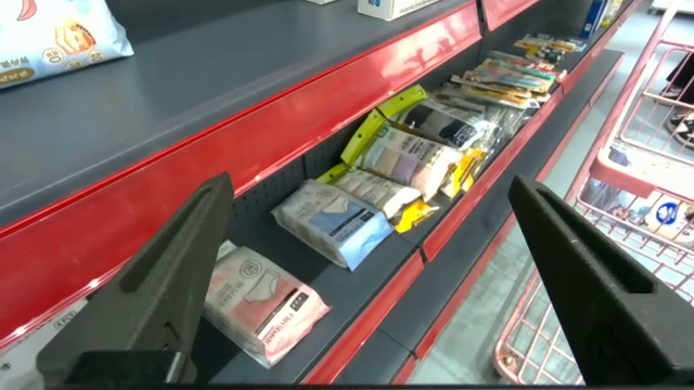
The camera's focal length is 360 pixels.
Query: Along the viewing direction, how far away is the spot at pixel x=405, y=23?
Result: 11.5 inches.
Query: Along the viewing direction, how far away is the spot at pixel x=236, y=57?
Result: 9.6 inches.
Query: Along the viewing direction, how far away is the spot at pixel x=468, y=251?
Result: 44.6 inches.
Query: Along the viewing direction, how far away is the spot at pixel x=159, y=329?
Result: 3.1 inches.
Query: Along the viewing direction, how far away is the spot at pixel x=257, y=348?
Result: 19.5 inches.
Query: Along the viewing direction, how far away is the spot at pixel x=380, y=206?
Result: 26.6 inches.
